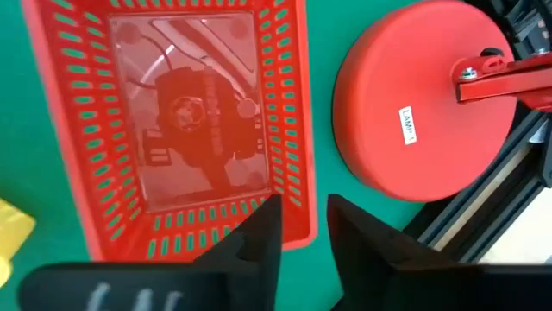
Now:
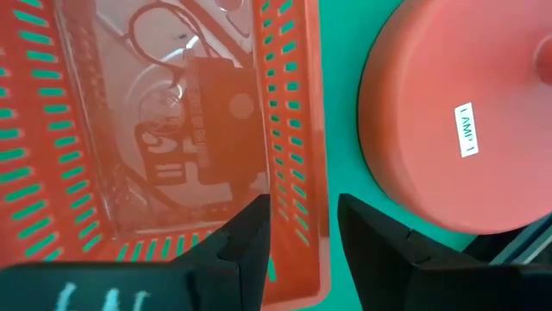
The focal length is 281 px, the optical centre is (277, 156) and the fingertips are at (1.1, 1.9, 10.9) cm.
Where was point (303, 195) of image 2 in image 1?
[297, 170]
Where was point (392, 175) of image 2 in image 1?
[357, 159]
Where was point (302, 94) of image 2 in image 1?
[296, 100]
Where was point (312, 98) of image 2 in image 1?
[304, 100]
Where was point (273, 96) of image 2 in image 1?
[272, 101]
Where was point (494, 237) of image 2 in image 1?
[434, 206]
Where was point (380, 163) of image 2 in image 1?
[349, 150]
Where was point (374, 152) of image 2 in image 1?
[344, 141]
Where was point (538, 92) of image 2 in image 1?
[455, 99]
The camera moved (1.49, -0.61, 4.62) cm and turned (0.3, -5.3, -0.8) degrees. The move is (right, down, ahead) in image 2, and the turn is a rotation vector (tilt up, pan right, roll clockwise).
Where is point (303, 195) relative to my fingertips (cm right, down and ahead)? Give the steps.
Same point in image 1: (297, 170)
Lens distortion: small
Without the rotation = (297, 170) rotated by (-0.3, 5.3, 0.8) degrees = (323, 172)
Disparity in y = 172 − 195 = -23 px
Pixels from centre = 172 − 156 = 16 px
Depth = (focal length × move down − pixels from centre × move ahead) / disparity = (281 × (-0.61) − 16 × 4.62) / (-23) = (-171.41 − 73.92) / (-23) = -245.33 / (-23) = 10.7 cm
Right of the camera = (x − centre x) × depth / focal length = (303 − 277) × 10.7 / 281 = 1.0 cm
Down from the camera = (y − centre y) × depth / focal length = (195 − 156) × 10.7 / 281 = 1.5 cm
Offset = (right, down, depth) − fingertips = (1.0, 1.5, 10.7) − (1.1, 1.9, 10.9) = (-0.1, -0.4, -0.2) cm
Between the fingers? yes
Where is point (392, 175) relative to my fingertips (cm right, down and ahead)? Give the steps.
Same point in image 1: (357, 159)
Lens distortion: small
Without the rotation = (357, 159) rotated by (-0.3, 5.3, 0.8) degrees = (386, 162)
Disparity in y = 162 − 175 = -13 px
Pixels from centre = 162 − 156 = 6 px
Depth = (focal length × move down − pixels from centre × move ahead) / disparity = (281 × (-0.61) − 6 × 4.62) / (-13) = (-171.41 − 27.72) / (-13) = -199.13 / (-13) = 15.3 cm
Right of the camera = (x − centre x) × depth / focal length = (392 − 277) × 15.3 / 281 = 6.3 cm
Down from the camera = (y − centre y) × depth / focal length = (175 − 156) × 15.3 / 281 = 1.0 cm
Offset = (right, down, depth) − fingertips = (6.3, 1.0, 15.3) − (1.1, 1.9, 10.9) = (5.2, -0.9, 4.4) cm
Between the fingers? no
